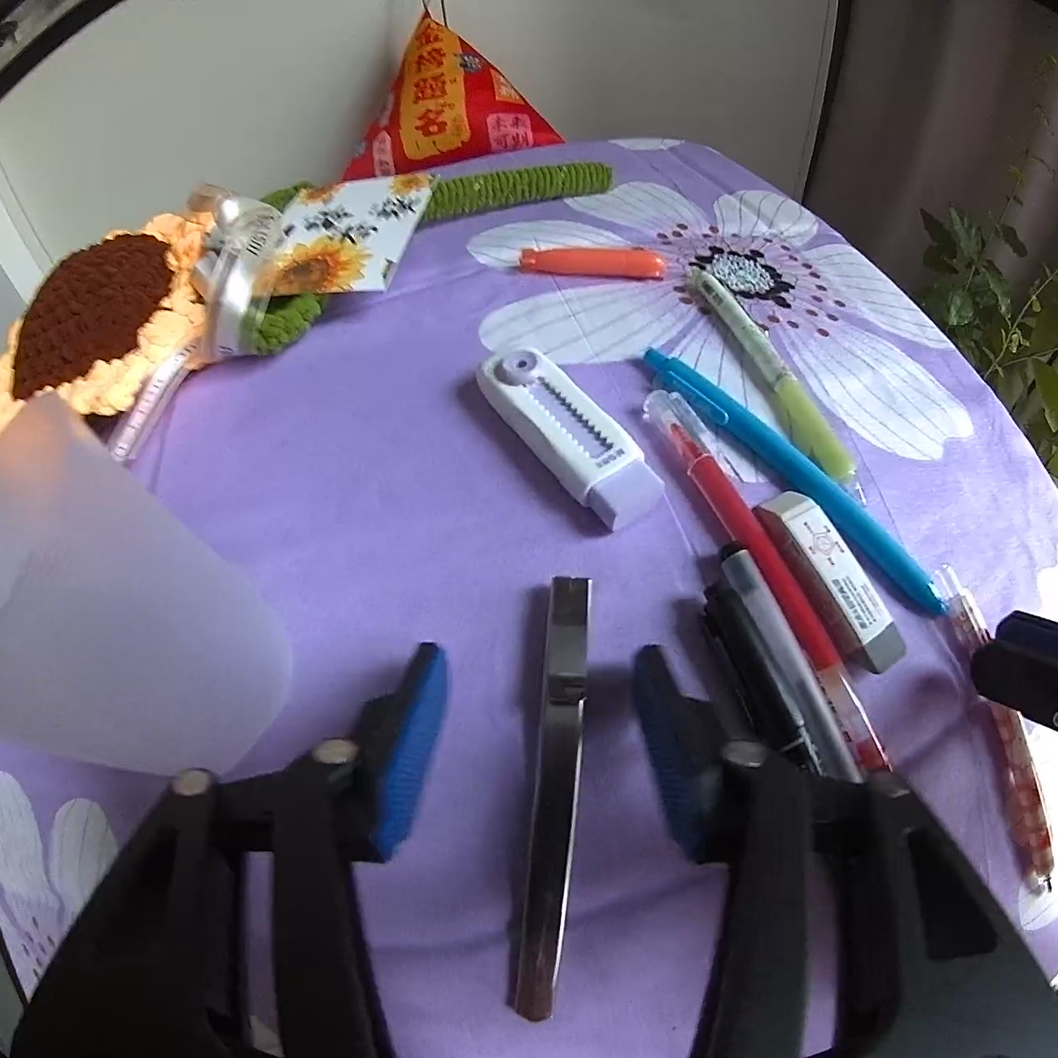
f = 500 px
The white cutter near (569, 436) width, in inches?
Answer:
1.0 inches
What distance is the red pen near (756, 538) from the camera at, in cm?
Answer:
13.9 centimeters
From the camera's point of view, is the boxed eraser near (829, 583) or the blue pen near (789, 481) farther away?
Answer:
the blue pen
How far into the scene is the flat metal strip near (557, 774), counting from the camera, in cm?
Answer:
11.2 centimeters
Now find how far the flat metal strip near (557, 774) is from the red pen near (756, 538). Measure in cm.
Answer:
8.7 centimeters
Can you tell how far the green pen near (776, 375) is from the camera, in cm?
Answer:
17.0 centimeters
